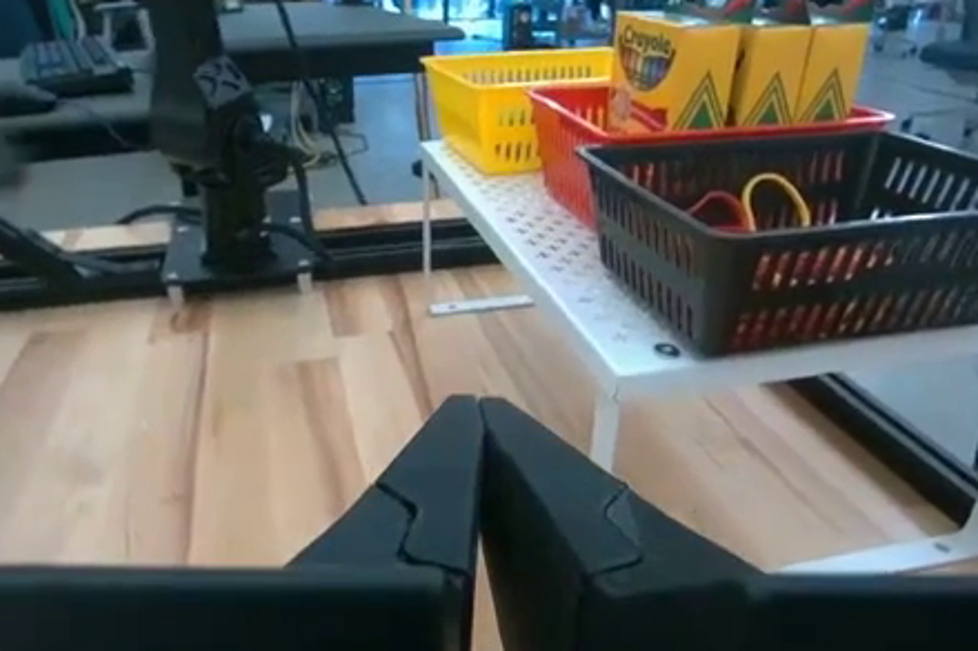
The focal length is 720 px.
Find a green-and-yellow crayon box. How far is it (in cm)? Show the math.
Pixel: (772, 54)
Opposite edges: (738, 51), (806, 62)
Apparent size = sqrt((806 - 738)^2 + (62 - 51)^2) = 69 px
Physical size ≈ 3.3 cm
Depth = focal length * physical size / apparent size = 720 * 3.3 / 69 = 34.4 cm
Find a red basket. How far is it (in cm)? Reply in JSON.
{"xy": [561, 121], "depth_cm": 36.1}
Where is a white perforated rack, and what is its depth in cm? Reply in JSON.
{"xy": [536, 236], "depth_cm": 36.4}
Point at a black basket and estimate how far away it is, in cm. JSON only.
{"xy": [936, 241], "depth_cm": 23.2}
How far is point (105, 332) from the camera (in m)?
0.555
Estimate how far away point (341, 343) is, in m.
0.538
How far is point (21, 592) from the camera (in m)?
0.034
